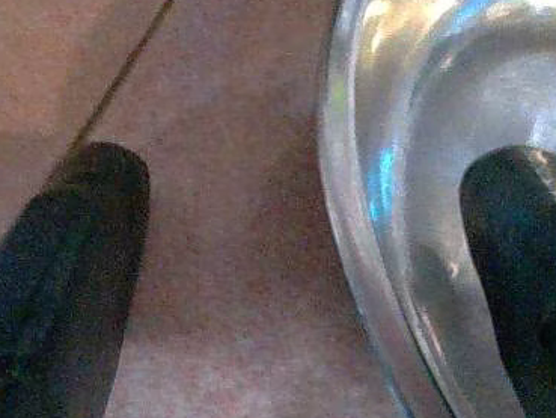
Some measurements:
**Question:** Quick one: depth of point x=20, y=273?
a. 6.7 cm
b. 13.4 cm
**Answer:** a.

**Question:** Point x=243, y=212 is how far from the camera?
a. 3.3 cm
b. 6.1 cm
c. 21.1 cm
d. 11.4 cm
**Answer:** d.

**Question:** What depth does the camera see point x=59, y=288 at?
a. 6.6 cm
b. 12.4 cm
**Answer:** a.

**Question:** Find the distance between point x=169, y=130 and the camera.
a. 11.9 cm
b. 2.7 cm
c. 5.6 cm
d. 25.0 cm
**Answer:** a.

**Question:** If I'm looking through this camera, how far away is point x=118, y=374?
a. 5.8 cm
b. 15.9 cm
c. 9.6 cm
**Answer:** c.

